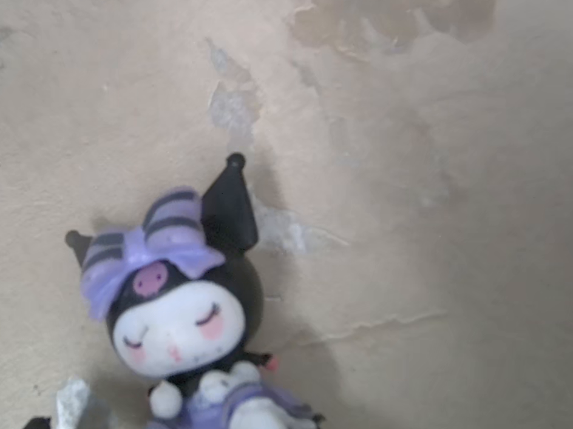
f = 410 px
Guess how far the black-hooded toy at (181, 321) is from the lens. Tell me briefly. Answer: The camera is 7.7 centimetres from the black-hooded toy at (181, 321).
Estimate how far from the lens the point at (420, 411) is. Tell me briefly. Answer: 10.9 centimetres, roughly.
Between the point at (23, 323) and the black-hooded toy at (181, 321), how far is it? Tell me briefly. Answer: Roughly 6.0 centimetres.
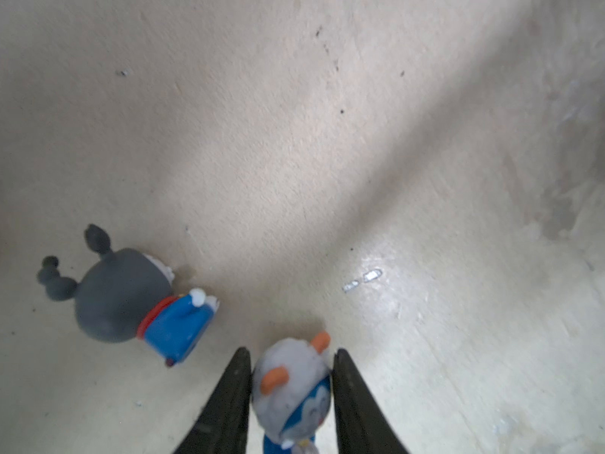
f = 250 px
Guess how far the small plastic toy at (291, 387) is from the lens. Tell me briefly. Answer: The camera is 8.1 centimetres from the small plastic toy at (291, 387).
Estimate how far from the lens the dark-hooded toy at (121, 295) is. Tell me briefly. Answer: 8.2 centimetres, roughly.
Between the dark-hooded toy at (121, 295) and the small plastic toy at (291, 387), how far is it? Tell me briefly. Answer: Roughly 6.1 centimetres.
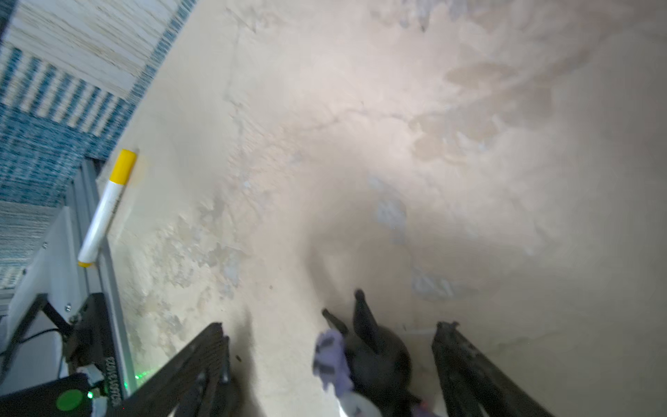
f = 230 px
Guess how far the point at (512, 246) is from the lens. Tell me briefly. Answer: The camera is 9.7 centimetres from the point at (512, 246).
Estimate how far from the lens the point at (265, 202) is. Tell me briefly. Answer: 16.6 centimetres, roughly.
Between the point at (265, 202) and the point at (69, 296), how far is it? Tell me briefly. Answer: Roughly 33.2 centimetres.
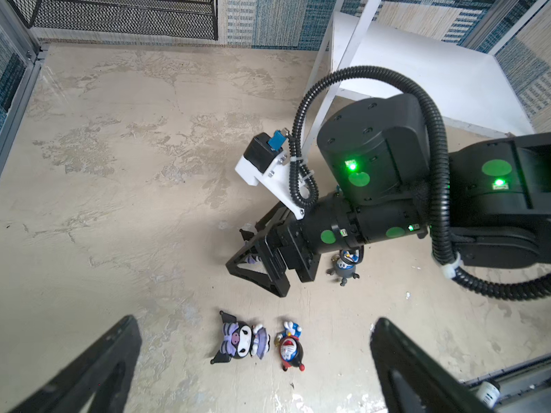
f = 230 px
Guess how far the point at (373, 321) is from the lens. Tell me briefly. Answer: The camera is 34.5 centimetres from the point at (373, 321).
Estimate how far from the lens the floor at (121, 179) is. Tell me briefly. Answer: 35.9 centimetres, roughly.
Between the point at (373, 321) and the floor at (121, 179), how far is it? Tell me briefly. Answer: Roughly 43.5 centimetres.
